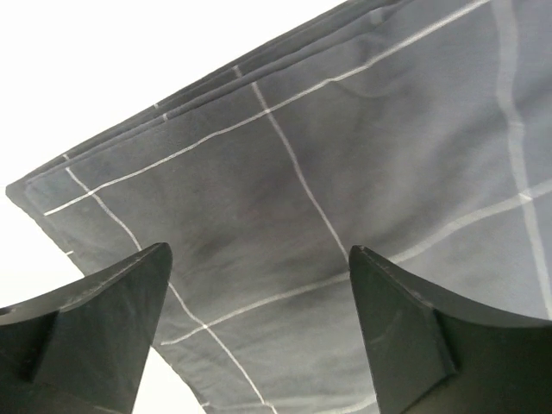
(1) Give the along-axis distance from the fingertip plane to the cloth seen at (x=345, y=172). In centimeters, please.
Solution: Approximately 3.0 cm
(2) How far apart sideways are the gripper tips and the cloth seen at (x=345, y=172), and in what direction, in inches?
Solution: Right by 1.5 in
